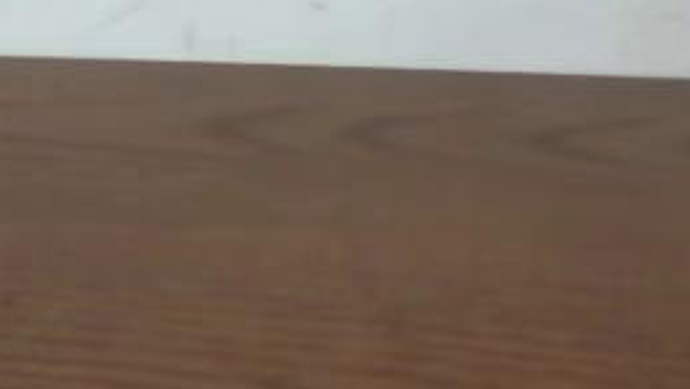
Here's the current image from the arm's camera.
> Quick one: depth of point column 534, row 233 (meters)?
That's 0.455 meters.
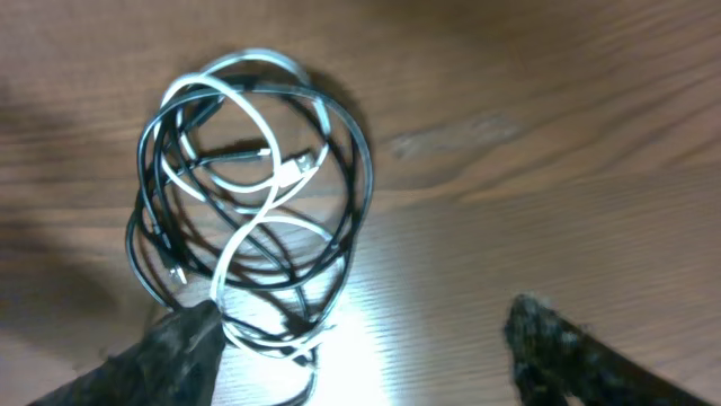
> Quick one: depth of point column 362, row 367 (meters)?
That's 0.272 meters.
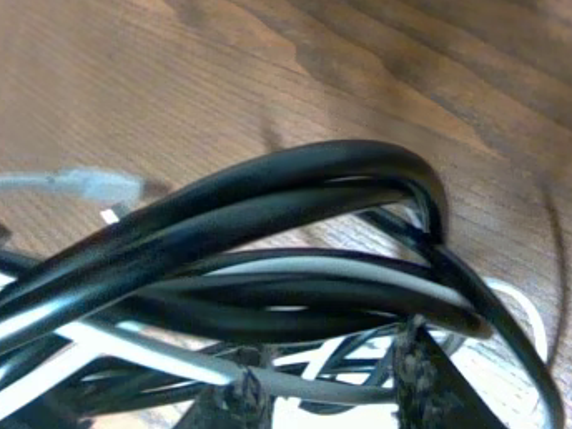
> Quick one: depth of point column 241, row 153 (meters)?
That's 0.261 meters.
